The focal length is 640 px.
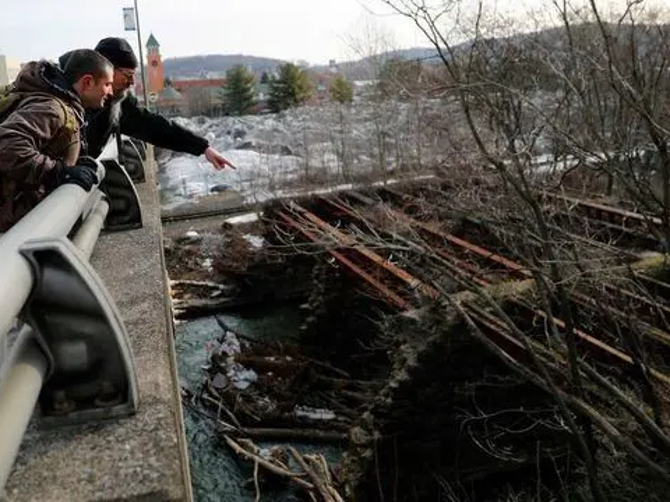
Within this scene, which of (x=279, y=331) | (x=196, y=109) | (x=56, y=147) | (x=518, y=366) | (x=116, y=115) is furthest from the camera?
(x=196, y=109)

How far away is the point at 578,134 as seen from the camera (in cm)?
883

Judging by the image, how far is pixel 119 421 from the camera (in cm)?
196

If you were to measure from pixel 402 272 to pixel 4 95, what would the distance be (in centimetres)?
960

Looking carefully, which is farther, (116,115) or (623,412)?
(623,412)

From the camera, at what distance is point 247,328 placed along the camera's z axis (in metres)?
16.6

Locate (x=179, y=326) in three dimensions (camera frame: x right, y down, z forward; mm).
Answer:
(-3909, 1910, 15967)

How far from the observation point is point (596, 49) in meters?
7.20

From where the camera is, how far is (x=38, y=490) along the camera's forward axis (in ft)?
5.48

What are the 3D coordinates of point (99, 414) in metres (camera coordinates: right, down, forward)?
(-0.72, 0.50, 1.95)

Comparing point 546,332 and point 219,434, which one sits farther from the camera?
point 219,434

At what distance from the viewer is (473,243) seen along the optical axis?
14.9m

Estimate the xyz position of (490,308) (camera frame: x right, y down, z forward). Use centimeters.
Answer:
(231, 86, 945)

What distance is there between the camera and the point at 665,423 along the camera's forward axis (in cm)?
750

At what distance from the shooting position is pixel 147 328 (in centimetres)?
270

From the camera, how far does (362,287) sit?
1378 cm

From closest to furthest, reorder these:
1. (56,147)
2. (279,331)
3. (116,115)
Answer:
(56,147)
(116,115)
(279,331)

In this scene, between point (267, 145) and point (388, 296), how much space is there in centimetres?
2980

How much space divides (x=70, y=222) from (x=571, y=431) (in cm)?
701

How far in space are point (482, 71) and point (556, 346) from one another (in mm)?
3873

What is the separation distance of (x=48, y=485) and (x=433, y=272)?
8.86 meters

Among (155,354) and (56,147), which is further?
(56,147)

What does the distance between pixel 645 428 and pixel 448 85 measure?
4.36m
